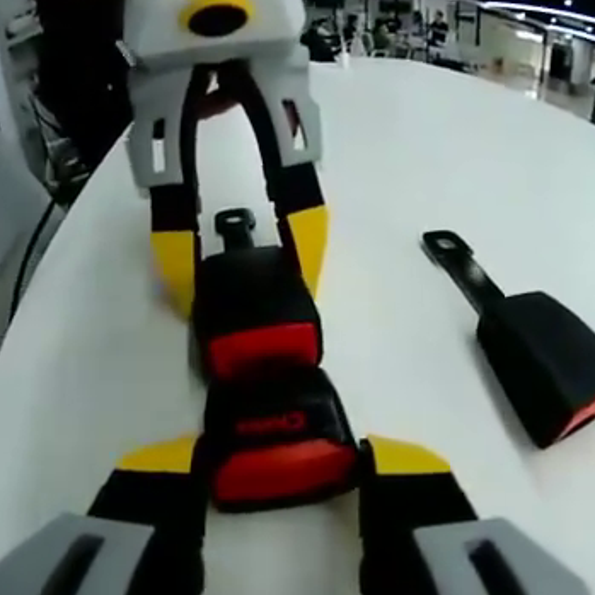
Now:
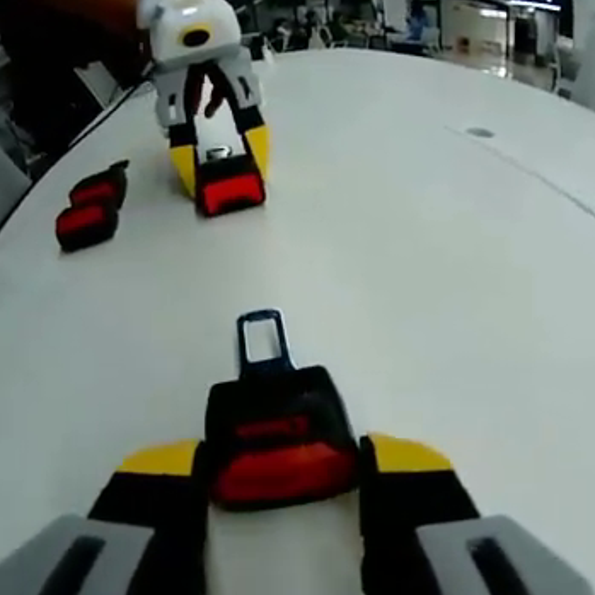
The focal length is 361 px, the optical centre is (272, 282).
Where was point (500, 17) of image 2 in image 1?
[535, 41]
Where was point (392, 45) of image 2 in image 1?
[434, 59]
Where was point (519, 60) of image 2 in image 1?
[552, 86]
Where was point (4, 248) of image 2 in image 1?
[30, 388]
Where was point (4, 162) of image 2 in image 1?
[19, 171]
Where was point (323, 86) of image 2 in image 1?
[454, 115]
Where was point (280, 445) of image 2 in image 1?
on the gripper
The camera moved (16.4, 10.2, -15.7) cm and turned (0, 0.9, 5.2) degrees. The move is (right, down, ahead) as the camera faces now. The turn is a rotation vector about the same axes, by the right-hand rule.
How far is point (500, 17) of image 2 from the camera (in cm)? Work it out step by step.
In image 1: (535, 41)
Lens distortion: too large to triangulate
Estimated depth ≈ 369.5 cm
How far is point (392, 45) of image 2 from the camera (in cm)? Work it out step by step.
In image 1: (434, 59)
Lens distortion: too large to triangulate
Estimated depth ≈ 458.1 cm
